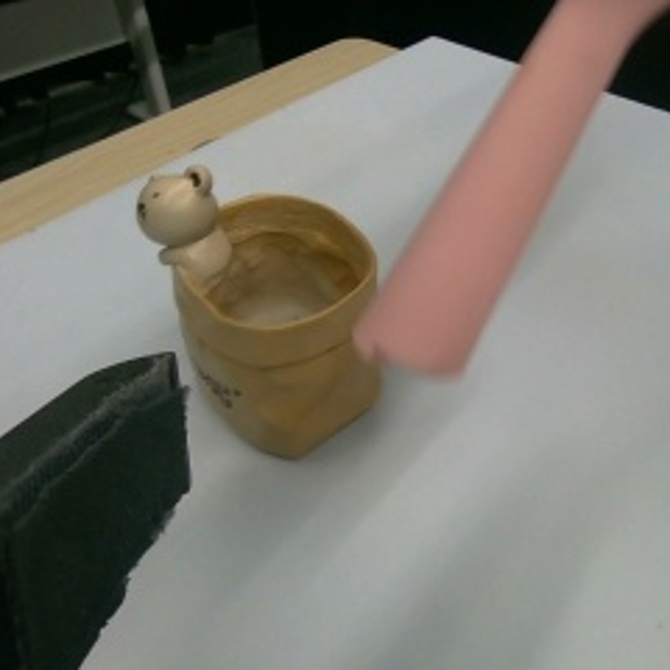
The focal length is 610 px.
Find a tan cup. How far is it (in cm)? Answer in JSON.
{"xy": [288, 383], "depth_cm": 21.1}
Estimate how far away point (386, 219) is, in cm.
36.4
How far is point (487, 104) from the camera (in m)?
0.478
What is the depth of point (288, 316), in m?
0.262
